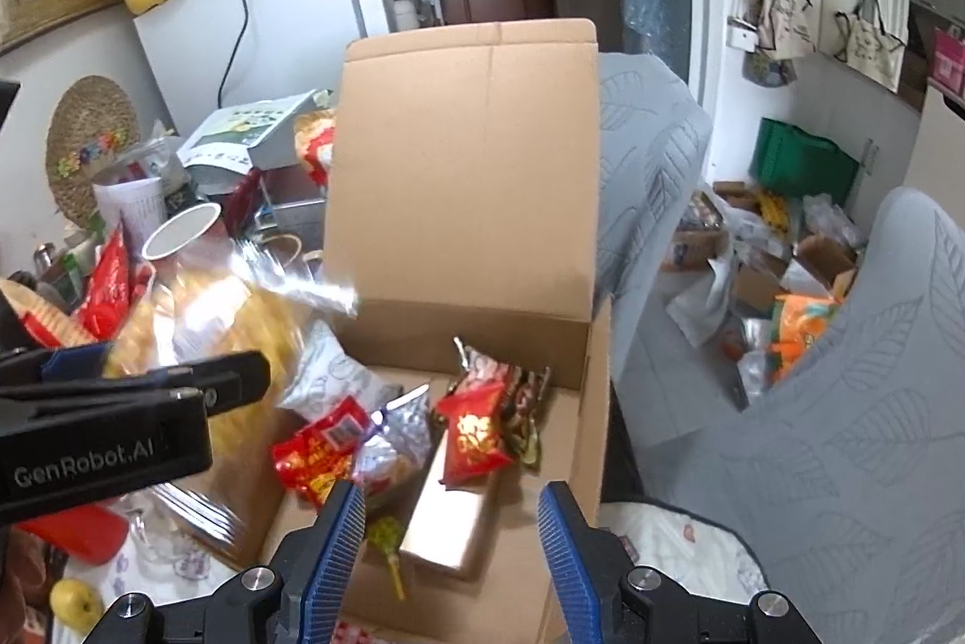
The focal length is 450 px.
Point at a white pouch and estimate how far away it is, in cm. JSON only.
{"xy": [336, 376], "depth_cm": 35.0}
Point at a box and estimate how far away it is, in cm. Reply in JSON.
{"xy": [461, 163], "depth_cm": 32.6}
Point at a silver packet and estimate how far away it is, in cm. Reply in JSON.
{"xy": [395, 442], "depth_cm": 31.1}
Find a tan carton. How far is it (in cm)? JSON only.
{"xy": [454, 516], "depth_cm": 29.1}
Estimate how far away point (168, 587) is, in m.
0.306
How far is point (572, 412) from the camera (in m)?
0.373
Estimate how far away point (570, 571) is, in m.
0.086
